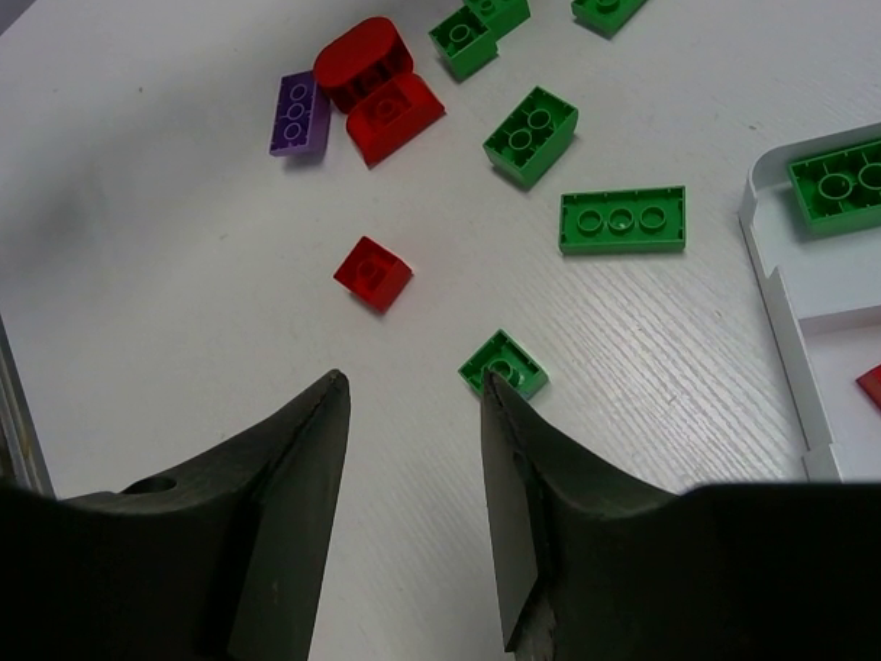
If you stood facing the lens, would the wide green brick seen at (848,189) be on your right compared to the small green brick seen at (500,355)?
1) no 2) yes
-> 1)
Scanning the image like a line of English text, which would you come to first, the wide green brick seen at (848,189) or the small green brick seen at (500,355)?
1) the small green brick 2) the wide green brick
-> 1)
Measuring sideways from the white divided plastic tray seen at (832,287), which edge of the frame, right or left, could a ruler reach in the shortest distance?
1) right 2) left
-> 1)
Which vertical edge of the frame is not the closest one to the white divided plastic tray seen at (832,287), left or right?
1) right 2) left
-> 2)
